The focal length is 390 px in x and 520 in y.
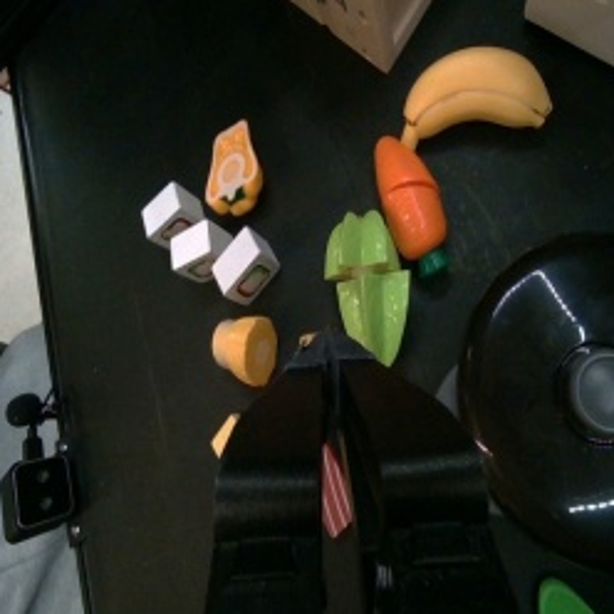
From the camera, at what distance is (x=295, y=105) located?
0.333m

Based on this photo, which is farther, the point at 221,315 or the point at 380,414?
the point at 221,315

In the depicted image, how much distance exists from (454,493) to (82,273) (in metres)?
0.439

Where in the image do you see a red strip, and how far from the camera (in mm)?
(335, 491), 258 mm

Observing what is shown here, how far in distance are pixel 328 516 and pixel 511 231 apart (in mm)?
184

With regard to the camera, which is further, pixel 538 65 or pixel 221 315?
pixel 221 315

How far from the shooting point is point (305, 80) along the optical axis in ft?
1.094

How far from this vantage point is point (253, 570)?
67 millimetres

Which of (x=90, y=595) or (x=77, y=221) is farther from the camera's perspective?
(x=77, y=221)

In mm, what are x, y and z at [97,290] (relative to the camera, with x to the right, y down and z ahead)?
(-217, -13, 401)

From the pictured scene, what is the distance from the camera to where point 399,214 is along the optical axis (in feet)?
0.818

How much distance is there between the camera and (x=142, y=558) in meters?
0.327

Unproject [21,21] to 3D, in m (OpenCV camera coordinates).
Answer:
(-0.397, -0.298, 0.535)

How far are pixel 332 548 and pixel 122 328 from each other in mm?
251

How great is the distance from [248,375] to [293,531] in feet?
0.682

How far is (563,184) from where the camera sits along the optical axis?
0.241 m

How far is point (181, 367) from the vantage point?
0.340m

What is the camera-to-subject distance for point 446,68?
251 mm
